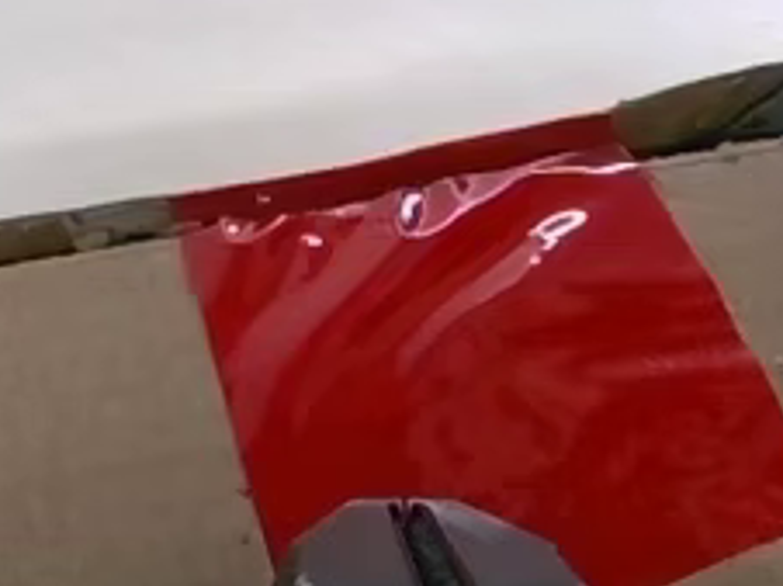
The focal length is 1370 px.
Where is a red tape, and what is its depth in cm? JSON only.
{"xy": [500, 355], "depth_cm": 12.2}
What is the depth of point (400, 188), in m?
0.138
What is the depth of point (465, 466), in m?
0.115
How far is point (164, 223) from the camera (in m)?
0.136
